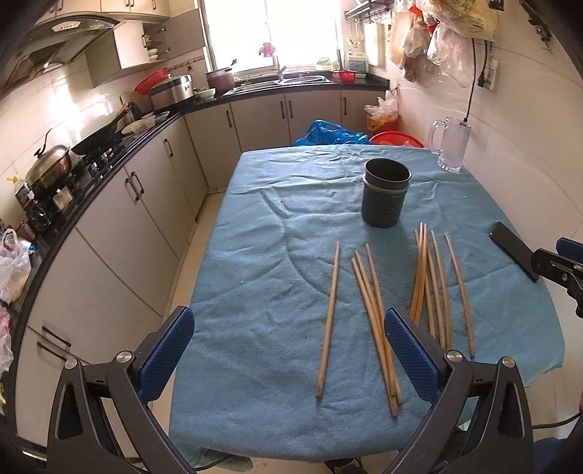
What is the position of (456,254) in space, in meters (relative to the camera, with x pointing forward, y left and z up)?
(0.323, -0.302, -0.021)

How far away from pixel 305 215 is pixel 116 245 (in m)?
0.82

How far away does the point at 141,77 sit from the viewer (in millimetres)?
1241

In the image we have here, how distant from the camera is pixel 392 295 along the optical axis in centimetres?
29.3

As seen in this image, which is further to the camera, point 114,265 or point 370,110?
point 370,110

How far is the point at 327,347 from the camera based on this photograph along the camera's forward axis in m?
0.25

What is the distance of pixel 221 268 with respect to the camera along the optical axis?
352 millimetres

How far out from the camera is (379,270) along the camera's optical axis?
1.065ft

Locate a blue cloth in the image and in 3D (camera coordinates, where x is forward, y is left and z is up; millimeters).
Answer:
(255, 255), at (366, 56, -21)

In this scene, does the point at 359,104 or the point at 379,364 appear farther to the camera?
the point at 359,104

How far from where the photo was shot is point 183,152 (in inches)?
52.75

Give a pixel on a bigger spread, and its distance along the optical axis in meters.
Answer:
(434, 288), 0.284 meters

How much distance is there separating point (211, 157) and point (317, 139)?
0.97m

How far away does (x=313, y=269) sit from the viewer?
33.8cm

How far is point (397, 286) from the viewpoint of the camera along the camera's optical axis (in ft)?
0.99

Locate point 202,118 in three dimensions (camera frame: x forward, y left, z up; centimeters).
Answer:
(132.1, 62.1, 87.8)

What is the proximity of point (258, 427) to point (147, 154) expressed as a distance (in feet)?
4.06

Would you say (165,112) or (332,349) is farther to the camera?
(165,112)

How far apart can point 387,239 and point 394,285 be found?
0.306 ft
